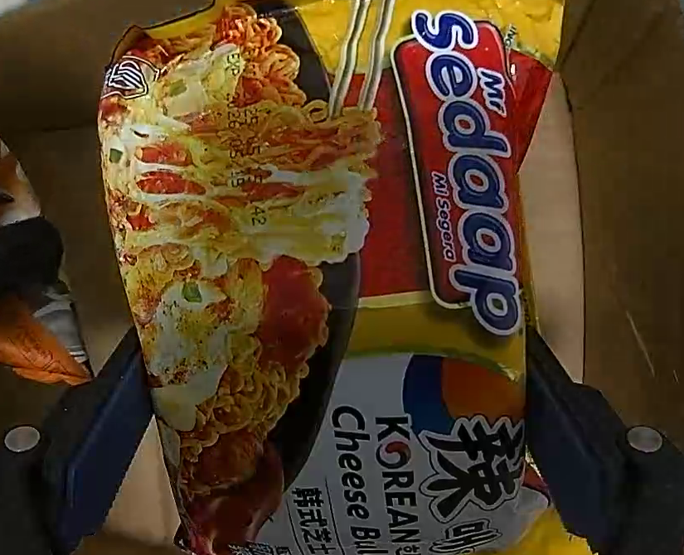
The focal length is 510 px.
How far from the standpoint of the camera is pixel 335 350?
0.304 feet

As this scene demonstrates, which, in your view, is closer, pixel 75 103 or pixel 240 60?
pixel 240 60

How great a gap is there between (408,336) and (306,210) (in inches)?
1.15

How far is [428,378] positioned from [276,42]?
70 mm

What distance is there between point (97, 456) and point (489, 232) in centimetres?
7.8

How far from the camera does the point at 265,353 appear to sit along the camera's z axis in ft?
0.311

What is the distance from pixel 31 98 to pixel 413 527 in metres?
0.231

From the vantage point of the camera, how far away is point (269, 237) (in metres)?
0.093

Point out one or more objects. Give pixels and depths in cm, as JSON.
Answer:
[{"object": "yellow Sedaap noodle packet", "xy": [336, 265], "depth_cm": 9.2}]

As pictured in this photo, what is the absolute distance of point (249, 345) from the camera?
0.312 feet

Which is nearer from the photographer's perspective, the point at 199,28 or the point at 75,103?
the point at 199,28

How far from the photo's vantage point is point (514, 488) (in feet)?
0.322

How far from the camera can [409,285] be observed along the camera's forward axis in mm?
90

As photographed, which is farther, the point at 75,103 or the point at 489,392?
the point at 75,103

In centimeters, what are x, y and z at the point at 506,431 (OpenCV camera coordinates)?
(3.1, 3.1, 9.3)

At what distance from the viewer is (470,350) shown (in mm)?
90

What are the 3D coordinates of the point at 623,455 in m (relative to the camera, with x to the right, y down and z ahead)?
(0.045, 0.031, 0.071)

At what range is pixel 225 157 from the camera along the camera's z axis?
0.094m
